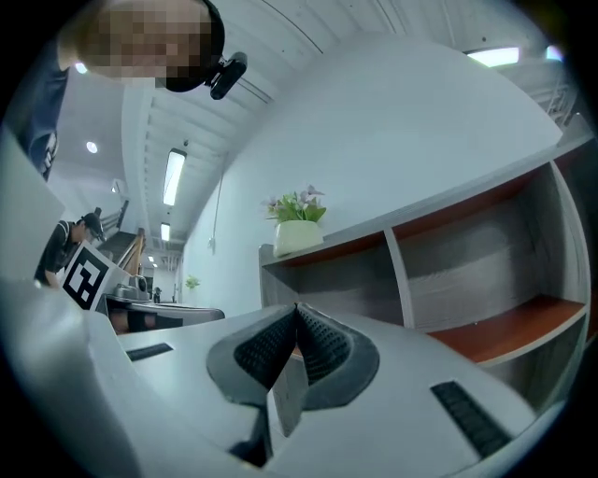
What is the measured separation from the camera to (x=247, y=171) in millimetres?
943

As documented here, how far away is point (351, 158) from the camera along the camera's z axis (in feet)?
1.261

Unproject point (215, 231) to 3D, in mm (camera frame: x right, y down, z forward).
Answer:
(-784, -54, 1204)

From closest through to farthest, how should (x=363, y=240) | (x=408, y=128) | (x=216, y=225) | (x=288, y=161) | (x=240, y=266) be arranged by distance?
(x=363, y=240)
(x=408, y=128)
(x=288, y=161)
(x=240, y=266)
(x=216, y=225)

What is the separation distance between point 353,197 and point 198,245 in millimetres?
2074

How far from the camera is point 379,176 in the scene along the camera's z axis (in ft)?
1.049

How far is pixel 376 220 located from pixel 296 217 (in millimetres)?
190

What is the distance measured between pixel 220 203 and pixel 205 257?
599mm

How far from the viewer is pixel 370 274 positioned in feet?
0.992

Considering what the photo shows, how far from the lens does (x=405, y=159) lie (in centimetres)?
27.5

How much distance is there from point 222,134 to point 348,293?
2.066 metres

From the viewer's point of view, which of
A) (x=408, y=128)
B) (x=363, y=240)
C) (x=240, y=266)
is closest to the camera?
(x=363, y=240)

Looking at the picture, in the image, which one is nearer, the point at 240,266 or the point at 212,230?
the point at 240,266

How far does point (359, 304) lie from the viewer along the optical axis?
0.304 meters

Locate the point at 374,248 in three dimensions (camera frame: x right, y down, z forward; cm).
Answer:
(17.4, 2.6, 30.6)

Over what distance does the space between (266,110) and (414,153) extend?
1.376 metres

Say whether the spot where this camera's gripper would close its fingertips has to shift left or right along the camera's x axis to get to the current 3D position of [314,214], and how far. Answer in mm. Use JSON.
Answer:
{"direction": "right", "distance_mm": 44}

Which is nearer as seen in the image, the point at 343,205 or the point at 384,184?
the point at 384,184

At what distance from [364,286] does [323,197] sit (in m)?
0.286

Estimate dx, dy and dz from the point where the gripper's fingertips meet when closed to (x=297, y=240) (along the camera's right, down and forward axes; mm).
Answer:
(3, -47, 201)

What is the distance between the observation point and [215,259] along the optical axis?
108.0 centimetres

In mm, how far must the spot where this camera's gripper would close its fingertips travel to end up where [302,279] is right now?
336

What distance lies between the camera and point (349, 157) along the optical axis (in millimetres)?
389

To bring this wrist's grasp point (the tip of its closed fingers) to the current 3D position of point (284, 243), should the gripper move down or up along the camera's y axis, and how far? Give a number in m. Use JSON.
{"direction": "up", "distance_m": 0.041}

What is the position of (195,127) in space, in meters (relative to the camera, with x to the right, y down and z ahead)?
(-1.227, -1.308, 1.187)

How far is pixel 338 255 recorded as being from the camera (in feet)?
1.116

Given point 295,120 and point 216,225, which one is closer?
point 295,120
